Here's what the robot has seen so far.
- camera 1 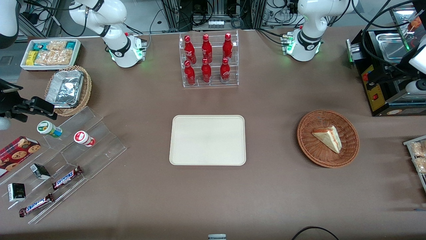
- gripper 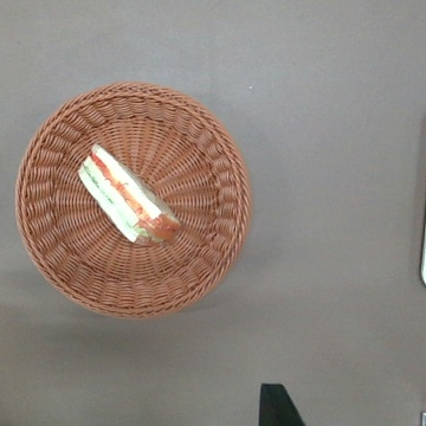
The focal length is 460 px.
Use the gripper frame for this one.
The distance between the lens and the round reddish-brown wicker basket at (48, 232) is 61 cm.
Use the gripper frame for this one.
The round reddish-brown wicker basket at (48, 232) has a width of 29 cm.
